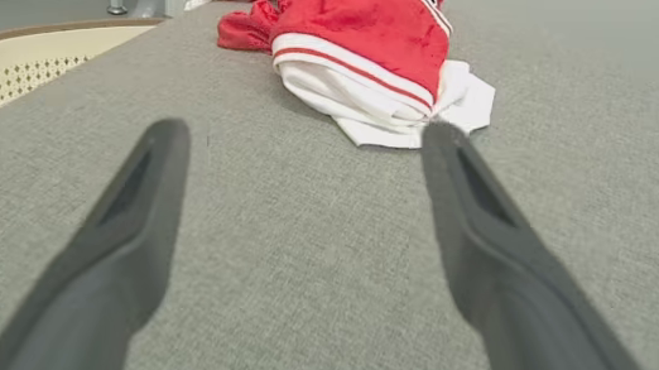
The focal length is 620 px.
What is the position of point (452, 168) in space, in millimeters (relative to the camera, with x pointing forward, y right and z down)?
(92, 18, -3)

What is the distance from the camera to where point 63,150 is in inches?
11.66

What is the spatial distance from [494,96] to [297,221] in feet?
0.538

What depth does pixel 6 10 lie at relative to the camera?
120.9cm

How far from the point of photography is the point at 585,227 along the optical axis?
28.2cm

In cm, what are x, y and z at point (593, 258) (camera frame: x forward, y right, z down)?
(26.9, 11.3, 3.1)

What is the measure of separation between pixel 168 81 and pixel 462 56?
195 millimetres

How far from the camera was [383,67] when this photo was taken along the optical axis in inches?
12.91

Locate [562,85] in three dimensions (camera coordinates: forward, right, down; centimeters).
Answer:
(39.2, 15.0, -6.4)

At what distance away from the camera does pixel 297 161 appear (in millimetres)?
299

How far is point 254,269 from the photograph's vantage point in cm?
24.9

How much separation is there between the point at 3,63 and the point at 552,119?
2.393 ft

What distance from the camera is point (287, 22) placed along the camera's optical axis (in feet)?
1.090

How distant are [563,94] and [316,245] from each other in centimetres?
21.2

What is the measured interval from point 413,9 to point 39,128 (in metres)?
0.224

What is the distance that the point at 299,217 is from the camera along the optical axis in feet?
0.886

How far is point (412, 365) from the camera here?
22.6cm

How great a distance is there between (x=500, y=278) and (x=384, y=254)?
0.597 ft
